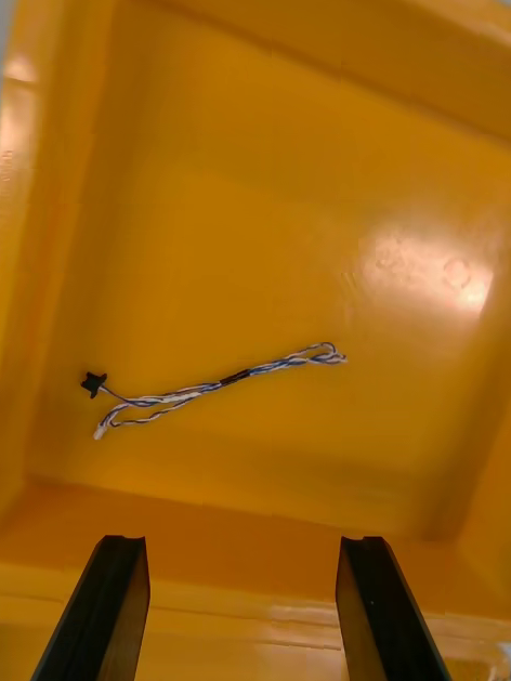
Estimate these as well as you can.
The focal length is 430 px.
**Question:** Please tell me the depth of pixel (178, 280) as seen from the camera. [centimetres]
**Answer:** 24.0 centimetres

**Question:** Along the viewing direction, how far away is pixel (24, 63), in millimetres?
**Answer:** 154 millimetres

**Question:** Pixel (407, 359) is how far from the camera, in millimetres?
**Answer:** 279 millimetres

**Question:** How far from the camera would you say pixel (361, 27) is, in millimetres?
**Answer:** 199 millimetres

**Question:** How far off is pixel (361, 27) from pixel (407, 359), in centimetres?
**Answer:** 18.5 centimetres

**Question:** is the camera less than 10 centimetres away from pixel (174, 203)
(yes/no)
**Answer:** no

